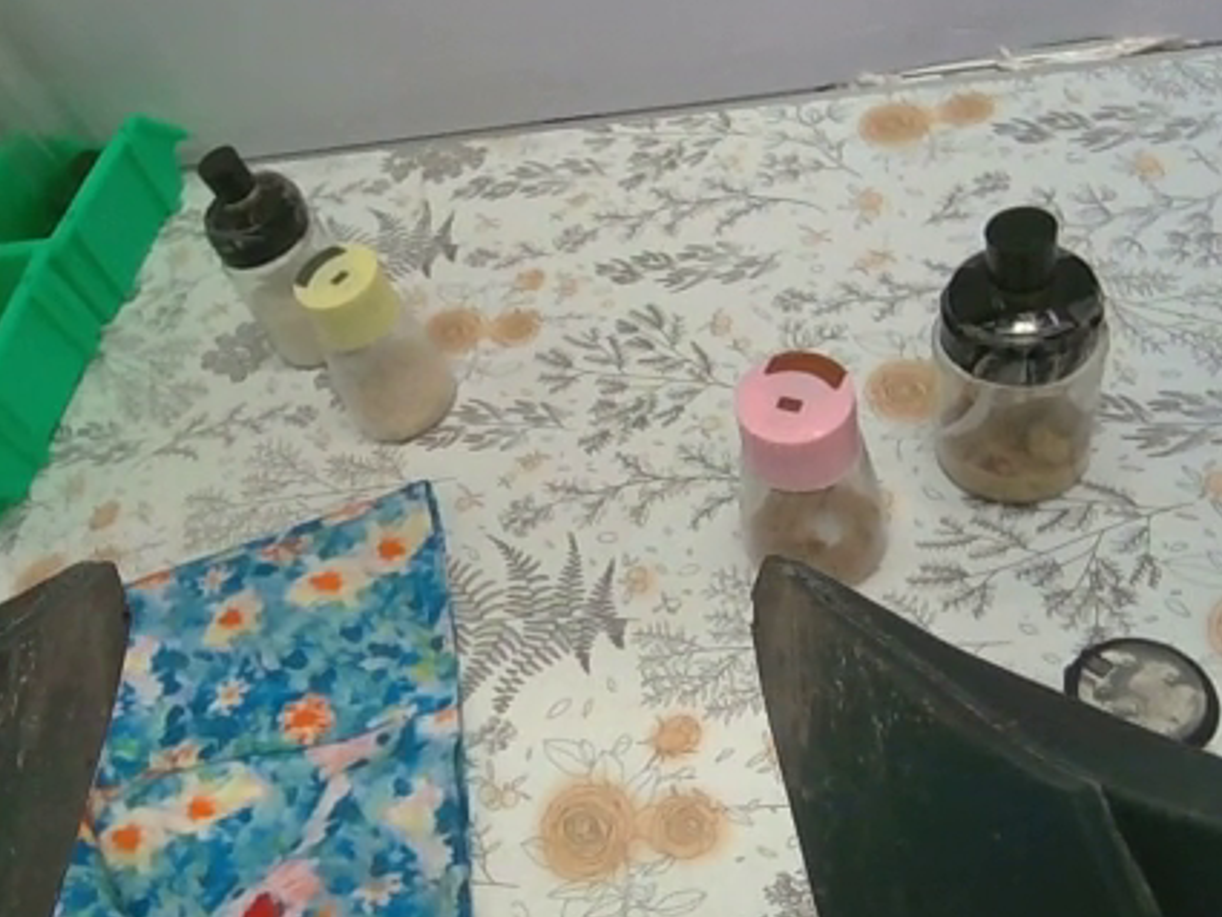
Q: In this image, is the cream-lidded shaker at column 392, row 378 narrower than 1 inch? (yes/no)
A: No
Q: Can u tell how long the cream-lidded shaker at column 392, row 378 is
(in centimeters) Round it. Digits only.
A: 11
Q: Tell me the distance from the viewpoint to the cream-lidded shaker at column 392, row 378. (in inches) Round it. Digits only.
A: 24
